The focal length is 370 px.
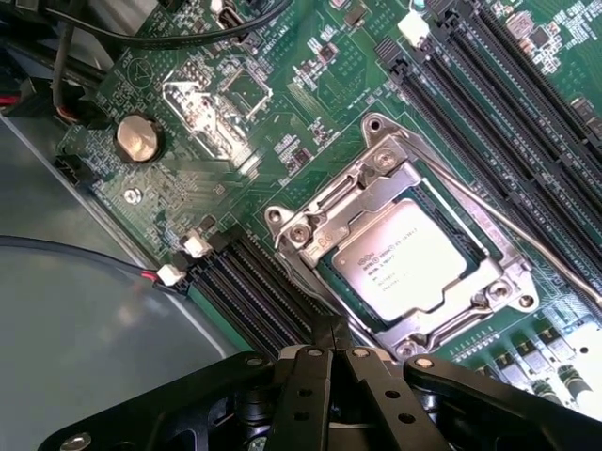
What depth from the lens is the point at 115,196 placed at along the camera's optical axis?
18.1cm

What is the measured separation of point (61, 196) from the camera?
170mm

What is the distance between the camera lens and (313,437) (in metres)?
0.07

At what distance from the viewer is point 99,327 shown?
0.465 ft

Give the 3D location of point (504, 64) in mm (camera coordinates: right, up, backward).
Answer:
(73, 59, -131)

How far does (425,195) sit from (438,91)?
3.9cm

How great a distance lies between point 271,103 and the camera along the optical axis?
0.15 m

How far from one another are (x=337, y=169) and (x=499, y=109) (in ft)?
0.21

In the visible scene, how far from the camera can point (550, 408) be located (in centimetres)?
8.2

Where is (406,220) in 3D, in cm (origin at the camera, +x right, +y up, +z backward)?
(4.2, 0.4, -14.7)

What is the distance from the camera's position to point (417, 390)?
10.1 cm

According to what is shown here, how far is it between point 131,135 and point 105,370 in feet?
0.32

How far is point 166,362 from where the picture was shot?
15.5 centimetres

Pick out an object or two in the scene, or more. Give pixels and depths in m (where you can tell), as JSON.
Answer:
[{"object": "round coin battery", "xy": [137, 138], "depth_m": 0.164}, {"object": "thin metal lever", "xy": [489, 211]}, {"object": "cpu", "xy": [409, 268], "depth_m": 0.151}]

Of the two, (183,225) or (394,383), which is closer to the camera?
(394,383)

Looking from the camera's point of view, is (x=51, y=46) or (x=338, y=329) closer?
(x=338, y=329)

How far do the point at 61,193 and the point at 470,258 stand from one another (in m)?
0.18

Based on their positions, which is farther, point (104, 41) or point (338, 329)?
point (104, 41)
